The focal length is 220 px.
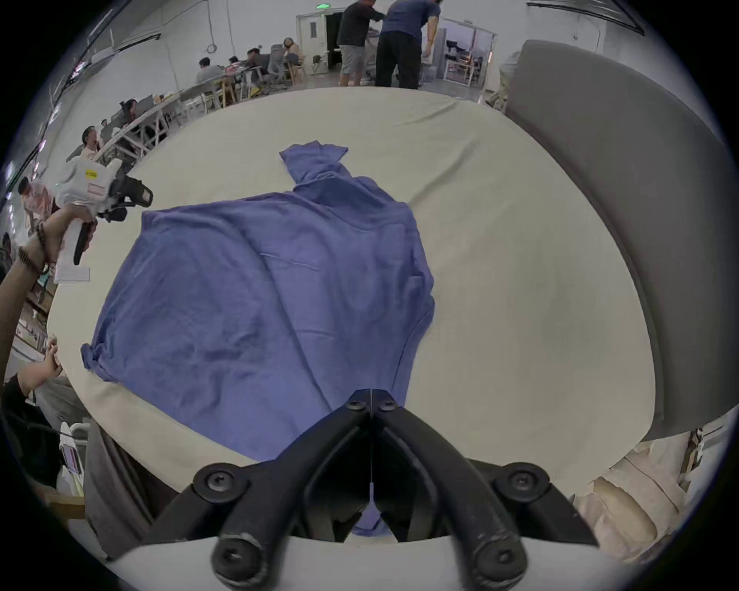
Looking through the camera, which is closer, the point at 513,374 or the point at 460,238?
the point at 513,374

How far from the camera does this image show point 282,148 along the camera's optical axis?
39.2 cm

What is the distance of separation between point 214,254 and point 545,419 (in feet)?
1.511

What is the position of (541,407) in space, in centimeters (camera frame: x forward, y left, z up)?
(17.0, -18.9, -12.3)

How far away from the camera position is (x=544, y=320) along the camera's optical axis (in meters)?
0.217

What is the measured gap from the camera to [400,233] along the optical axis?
0.268 m

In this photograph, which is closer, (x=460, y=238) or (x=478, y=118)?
(x=460, y=238)

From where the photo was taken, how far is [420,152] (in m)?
0.378

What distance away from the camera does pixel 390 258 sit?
252 millimetres

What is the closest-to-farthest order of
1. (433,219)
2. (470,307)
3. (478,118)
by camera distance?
(470,307) < (433,219) < (478,118)

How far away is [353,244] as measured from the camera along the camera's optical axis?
26.4 centimetres

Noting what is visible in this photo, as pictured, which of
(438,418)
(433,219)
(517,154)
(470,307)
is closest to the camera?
(438,418)

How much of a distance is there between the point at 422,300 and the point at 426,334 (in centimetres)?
3.9

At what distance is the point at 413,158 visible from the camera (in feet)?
1.195

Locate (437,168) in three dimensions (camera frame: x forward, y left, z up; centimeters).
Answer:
(35.1, -12.7, 23.6)

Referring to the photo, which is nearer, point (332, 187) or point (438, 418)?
point (438, 418)

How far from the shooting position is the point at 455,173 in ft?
1.136

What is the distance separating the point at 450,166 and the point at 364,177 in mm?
183

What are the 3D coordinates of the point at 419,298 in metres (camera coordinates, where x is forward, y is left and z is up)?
(0.232, -0.054, -0.002)

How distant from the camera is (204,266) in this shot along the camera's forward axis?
24.2 cm

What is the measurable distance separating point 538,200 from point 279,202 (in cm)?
48.7

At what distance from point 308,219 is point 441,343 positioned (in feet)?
0.744

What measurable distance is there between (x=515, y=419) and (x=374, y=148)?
496 mm
